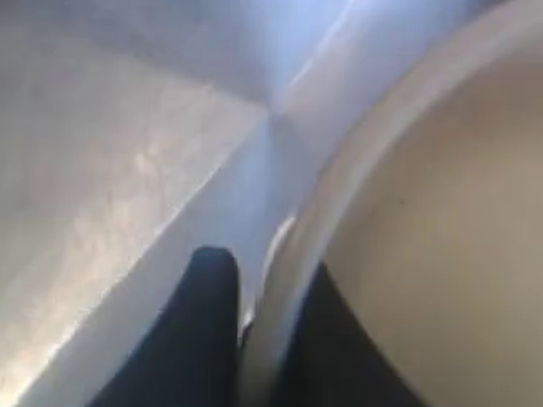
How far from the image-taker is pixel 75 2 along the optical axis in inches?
4.99

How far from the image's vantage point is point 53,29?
0.126 metres

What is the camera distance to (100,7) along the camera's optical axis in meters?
0.130

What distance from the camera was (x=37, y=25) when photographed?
123mm

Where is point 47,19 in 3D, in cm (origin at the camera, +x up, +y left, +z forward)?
(2.9, 3.5, 12.4)

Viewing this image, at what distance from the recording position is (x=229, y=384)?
0.089 m

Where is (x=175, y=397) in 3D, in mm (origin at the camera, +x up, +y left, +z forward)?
(-19, 9, 82)

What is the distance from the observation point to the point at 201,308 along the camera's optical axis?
100mm

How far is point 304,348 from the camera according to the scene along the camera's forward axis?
0.092 meters

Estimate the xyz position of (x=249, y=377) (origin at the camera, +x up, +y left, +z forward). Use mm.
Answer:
(-20, 3, 98)

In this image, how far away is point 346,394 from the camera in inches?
3.30

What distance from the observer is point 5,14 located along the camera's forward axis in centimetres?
11.9
